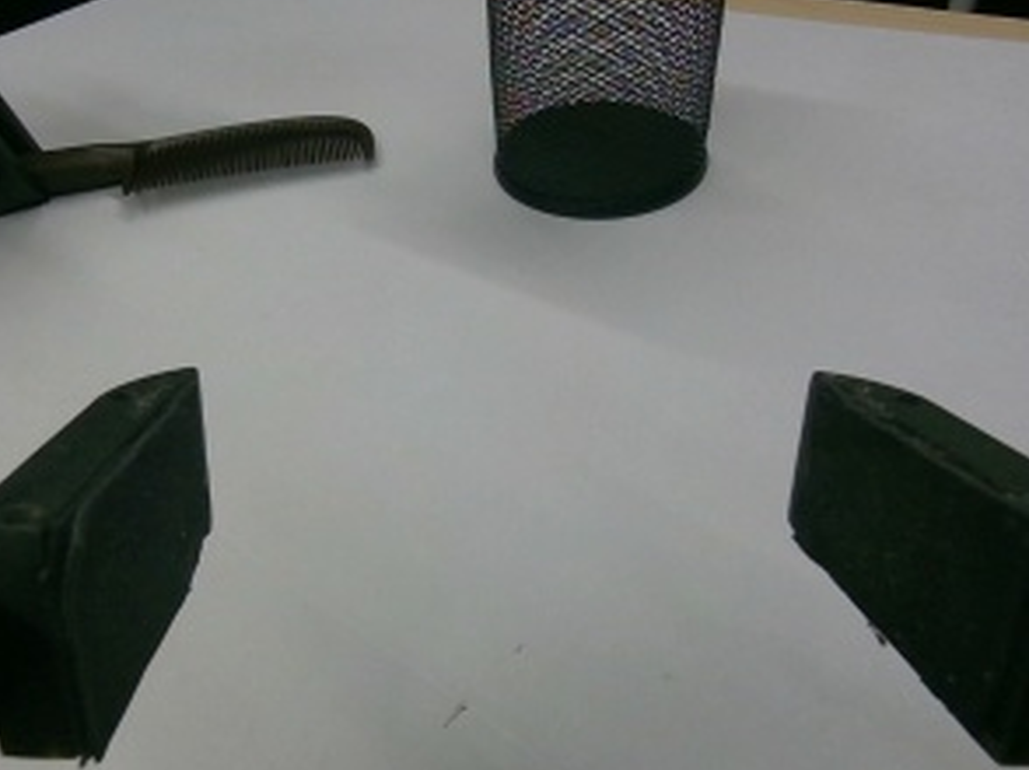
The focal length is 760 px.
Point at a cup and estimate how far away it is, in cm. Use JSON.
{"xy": [600, 8], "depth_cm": 22.7}
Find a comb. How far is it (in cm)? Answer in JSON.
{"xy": [302, 141], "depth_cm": 32.9}
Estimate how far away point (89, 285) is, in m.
0.28
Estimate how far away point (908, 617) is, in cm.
7.9
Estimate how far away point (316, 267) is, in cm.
27.5
